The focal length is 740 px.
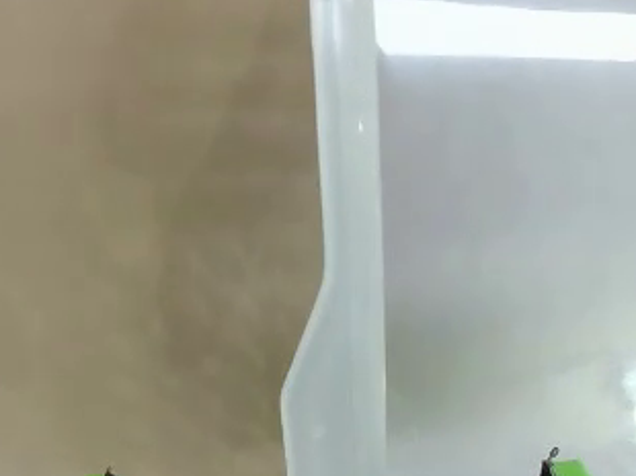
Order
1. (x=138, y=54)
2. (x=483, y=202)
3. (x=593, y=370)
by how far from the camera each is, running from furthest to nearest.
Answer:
(x=593, y=370)
(x=483, y=202)
(x=138, y=54)

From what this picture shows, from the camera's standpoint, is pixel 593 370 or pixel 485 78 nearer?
pixel 485 78

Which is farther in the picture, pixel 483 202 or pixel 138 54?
pixel 483 202

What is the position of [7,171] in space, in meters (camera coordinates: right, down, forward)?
(-0.065, -0.015, 0.146)

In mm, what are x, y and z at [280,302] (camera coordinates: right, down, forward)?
(-8, 14, 165)

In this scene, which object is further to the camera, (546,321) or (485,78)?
(546,321)

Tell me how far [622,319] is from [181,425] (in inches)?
4.47

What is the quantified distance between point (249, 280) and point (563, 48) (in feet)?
0.279

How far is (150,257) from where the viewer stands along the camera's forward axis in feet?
0.516

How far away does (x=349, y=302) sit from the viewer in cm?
8.7

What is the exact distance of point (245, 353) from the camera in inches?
6.64

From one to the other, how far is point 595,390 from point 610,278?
33 millimetres

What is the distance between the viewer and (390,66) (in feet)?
0.488

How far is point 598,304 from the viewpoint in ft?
0.575

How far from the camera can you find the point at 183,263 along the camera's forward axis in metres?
0.159

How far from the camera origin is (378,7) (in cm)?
14.4

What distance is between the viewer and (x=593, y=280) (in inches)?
6.80

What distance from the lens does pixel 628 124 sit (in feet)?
0.521

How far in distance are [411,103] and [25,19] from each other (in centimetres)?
8.0

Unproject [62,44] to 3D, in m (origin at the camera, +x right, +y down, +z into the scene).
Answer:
(-0.050, -0.039, 0.139)

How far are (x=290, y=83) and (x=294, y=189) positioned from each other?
0.023 meters

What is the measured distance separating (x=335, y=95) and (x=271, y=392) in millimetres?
105

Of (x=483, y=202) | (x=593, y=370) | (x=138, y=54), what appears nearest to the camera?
(x=138, y=54)
